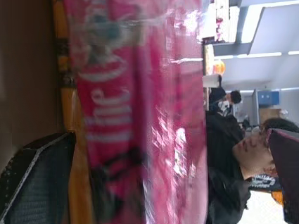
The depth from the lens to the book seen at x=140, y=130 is 84 millimeters.
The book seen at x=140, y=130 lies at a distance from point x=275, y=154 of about 52 millimeters.
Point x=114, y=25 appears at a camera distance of 82 millimeters.
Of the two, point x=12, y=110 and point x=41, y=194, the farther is point x=12, y=110.
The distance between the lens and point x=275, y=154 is 100 millimeters.
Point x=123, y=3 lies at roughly 81 millimeters from the camera.
